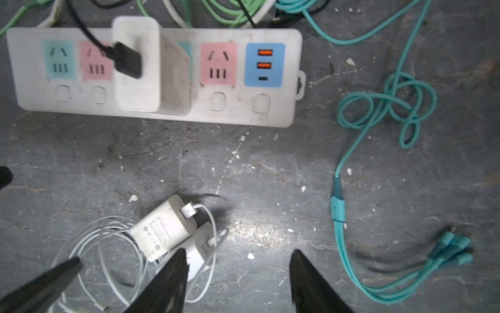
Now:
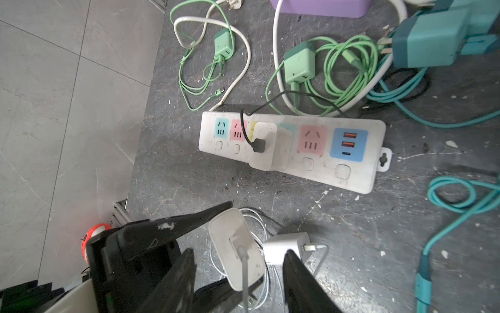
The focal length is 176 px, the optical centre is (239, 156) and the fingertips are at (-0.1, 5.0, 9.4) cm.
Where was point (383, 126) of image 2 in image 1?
[300, 37]
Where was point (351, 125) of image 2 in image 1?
[266, 38]
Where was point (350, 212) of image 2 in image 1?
[270, 155]
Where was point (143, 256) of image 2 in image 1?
out of view
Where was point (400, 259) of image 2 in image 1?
[317, 189]
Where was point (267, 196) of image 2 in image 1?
[170, 162]
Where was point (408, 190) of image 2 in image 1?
[320, 117]
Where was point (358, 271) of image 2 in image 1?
[284, 214]
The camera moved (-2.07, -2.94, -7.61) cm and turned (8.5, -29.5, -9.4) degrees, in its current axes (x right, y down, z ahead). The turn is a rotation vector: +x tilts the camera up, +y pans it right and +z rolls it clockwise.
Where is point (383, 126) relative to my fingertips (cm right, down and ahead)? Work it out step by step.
Match in image 1: (300, 37)
Lens distortion: small
With the camera's turn undone = (300, 37) rotated by (-8.5, 29.5, 9.4) degrees = (450, 54)
Parallax in y = 54 - 126 = -72 px
Pixels from centre = 54 - 156 = -102 px
Depth = (focal length * move down - pixels from centre * move ahead) / parallax = (176 * (-2.94) - (-102) * (-7.61)) / (-72) = (-517.44 - 776.22) / (-72) = -1293.66 / (-72) = 18.0 cm
Right of the camera ≈ 14.9 cm
Down from the camera ≈ -2.9 cm
From the fingertips = (right, down, depth) - fingertips = (14.9, -2.9, 18.0) - (-0.1, 5.0, 9.4) = (15.0, -7.9, 8.6) cm
Between the fingers? no
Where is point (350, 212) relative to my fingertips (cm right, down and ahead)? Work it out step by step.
Match in image 1: (270, 155)
Lens distortion: small
With the camera's turn undone = (270, 155) rotated by (-8.5, 29.5, 9.4) degrees = (382, 201)
Parallax in x = 382 - 350 = 32 px
Pixels from centre = 382 - 239 = 143 px
Depth = (focal length * move right - pixels from centre * move ahead) / parallax = (176 * (-2.07) - 143 * (-7.61)) / 32 = (-364.32 - (-1088.23)) / 32 = 723.91 / 32 = 22.6 cm
Right of the camera ≈ 14.3 cm
Down from the camera ≈ 6.8 cm
From the fingertips = (right, down, depth) - fingertips = (14.3, 6.8, 22.6) - (-0.1, 5.0, 9.4) = (14.4, 1.8, 13.2) cm
Between the fingers? no
